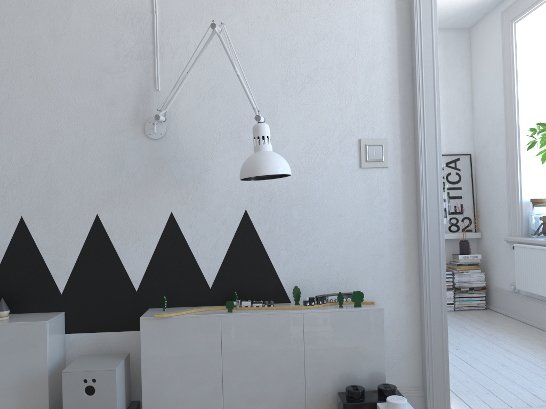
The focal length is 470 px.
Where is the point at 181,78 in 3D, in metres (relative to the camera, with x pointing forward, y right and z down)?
(2.05, -0.40, -0.57)

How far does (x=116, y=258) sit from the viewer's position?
6.64 ft

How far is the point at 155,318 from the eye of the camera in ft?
6.09

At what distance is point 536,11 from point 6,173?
13.5 feet

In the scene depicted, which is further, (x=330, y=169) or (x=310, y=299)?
(x=330, y=169)

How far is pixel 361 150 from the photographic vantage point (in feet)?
6.82

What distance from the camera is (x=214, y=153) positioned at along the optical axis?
205cm

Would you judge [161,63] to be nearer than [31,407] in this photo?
No

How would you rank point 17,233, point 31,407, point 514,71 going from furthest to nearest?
point 514,71
point 17,233
point 31,407

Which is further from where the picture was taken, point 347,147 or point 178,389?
point 347,147

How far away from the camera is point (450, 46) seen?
501cm

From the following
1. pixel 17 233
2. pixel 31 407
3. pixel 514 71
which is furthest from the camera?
pixel 514 71

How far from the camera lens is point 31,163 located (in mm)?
2010

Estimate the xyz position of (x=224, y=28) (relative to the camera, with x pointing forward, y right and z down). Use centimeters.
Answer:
(206, -21, -78)

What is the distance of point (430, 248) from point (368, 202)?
0.33 meters

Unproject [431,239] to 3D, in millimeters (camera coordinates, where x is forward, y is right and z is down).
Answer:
(2048, 687, 137)

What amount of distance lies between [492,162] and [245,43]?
3.44m

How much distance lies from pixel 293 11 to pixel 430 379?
1.71m

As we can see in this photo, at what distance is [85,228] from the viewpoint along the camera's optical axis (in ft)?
6.63

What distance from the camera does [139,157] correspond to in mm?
2034

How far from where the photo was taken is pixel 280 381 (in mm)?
1878

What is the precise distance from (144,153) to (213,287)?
2.14ft

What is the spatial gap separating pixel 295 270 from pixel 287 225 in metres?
0.20
